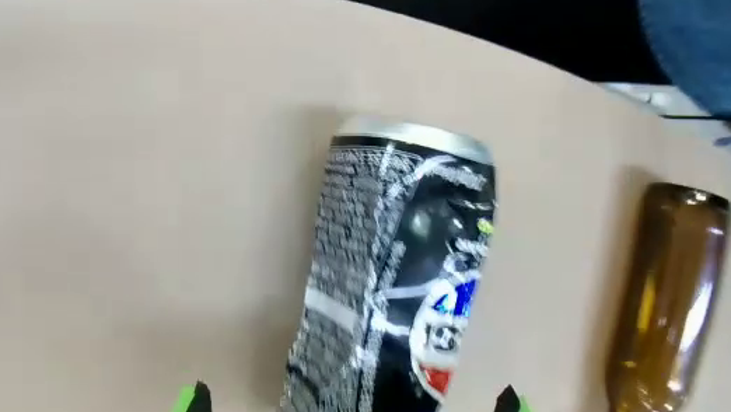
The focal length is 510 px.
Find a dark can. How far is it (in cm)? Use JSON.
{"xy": [405, 212], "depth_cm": 13.4}
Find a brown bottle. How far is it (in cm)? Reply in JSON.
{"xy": [682, 226], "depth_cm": 19.6}
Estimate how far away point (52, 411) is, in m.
0.159
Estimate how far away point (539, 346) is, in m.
0.225
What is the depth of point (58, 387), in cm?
15.8
